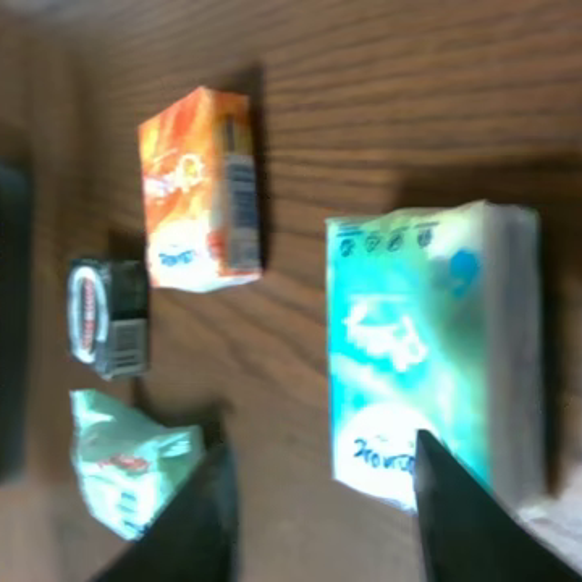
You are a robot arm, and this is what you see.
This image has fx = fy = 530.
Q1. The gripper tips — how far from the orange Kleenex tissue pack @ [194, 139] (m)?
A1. 0.144 meters

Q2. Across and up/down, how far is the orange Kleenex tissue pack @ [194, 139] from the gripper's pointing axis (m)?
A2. 0.044 meters to the left, 0.040 meters up

